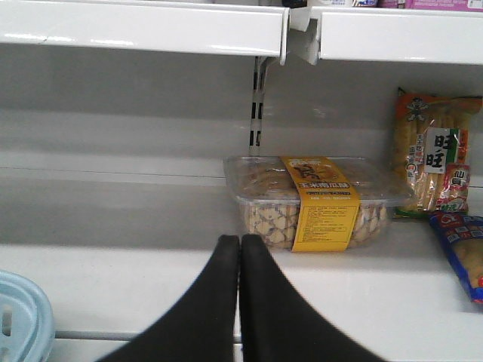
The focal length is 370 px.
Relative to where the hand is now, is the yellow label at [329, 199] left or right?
Right.
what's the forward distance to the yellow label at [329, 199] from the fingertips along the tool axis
~0.301 metres.
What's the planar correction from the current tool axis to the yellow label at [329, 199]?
0.110 metres right, 0.126 metres down.
